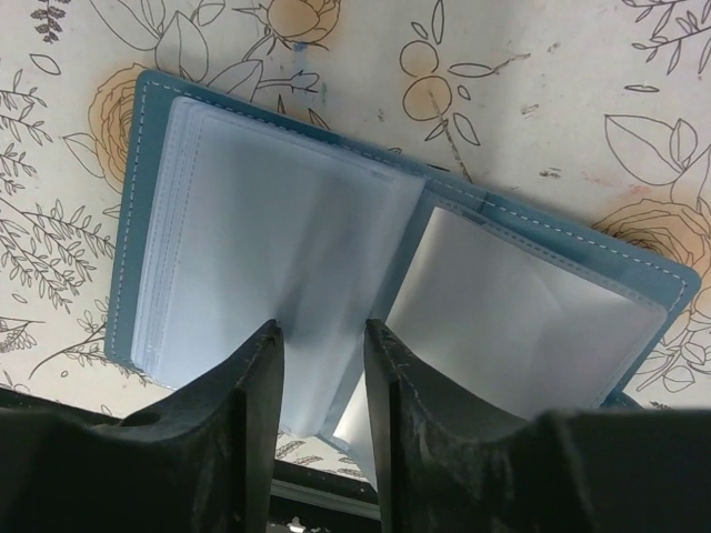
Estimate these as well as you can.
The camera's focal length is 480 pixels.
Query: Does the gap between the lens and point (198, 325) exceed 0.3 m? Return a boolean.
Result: False
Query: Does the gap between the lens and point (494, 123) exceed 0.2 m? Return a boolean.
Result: False
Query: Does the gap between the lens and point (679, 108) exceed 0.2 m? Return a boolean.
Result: False
